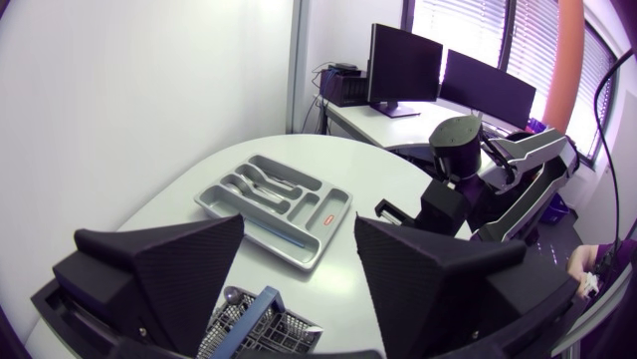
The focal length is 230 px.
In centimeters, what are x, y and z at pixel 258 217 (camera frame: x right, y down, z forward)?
(-13.2, 14.4, 56.6)

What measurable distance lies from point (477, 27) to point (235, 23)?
7.183 feet

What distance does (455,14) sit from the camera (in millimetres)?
1476

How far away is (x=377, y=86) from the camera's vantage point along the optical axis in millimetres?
1172

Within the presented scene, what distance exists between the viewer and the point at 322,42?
158.1 centimetres

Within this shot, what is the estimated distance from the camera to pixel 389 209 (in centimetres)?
27.4

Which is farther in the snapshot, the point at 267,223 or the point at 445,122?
the point at 267,223

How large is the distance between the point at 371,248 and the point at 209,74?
825 mm

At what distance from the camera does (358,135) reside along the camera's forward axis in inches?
45.75

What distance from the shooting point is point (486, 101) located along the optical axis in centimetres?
128.7

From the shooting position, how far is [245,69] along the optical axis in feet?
2.974

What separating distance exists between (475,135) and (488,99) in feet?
5.465

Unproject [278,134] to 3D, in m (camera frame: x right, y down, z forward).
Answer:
(-0.194, -0.179, 1.400)

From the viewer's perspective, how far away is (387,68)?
113.7 centimetres

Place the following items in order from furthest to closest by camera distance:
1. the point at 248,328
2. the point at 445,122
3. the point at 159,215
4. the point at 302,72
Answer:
1. the point at 302,72
2. the point at 159,215
3. the point at 445,122
4. the point at 248,328

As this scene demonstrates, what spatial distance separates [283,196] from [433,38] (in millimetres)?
2118

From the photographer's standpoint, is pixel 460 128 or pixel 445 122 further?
pixel 445 122

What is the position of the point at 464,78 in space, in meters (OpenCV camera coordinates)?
(1.165, -0.633, 1.317)

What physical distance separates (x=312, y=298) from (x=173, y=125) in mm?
644

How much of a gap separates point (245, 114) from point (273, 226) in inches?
25.09

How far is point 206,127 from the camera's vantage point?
31.15 inches

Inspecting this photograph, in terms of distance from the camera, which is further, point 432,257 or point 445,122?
point 445,122

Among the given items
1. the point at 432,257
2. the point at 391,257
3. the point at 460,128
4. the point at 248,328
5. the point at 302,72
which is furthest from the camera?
the point at 302,72
